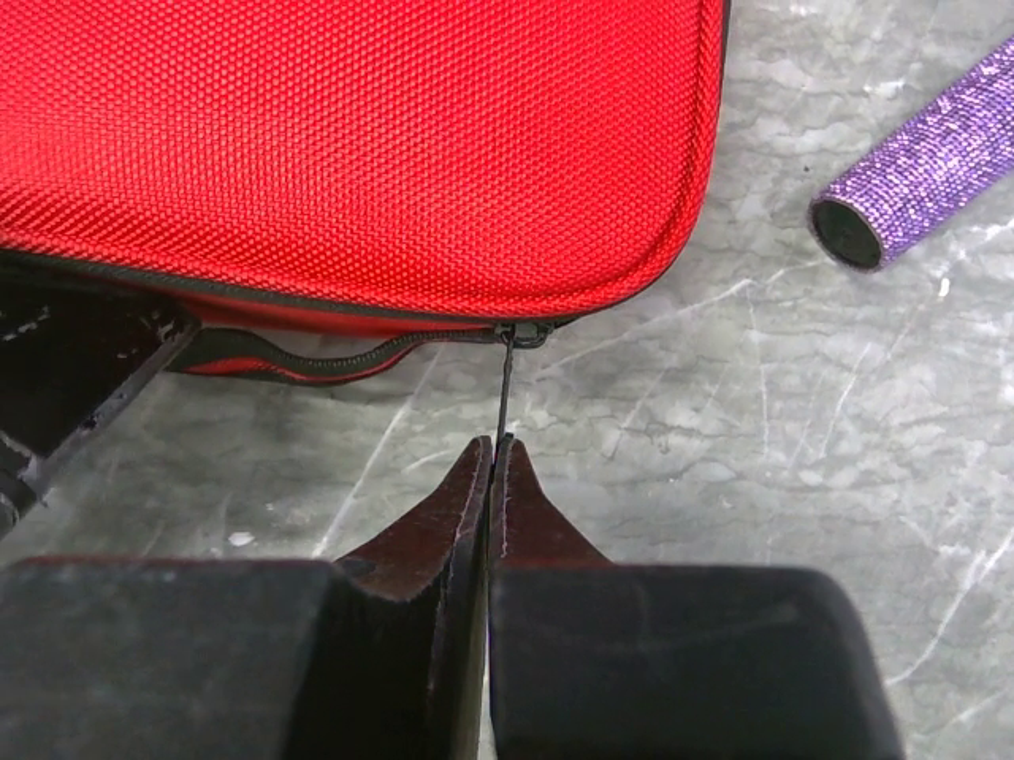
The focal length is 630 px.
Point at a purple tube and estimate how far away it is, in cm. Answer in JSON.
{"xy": [953, 151], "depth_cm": 21.3}
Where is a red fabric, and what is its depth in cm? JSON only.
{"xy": [495, 159], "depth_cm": 12.3}
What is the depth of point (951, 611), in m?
0.25
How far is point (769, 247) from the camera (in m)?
0.24
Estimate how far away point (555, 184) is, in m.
0.13
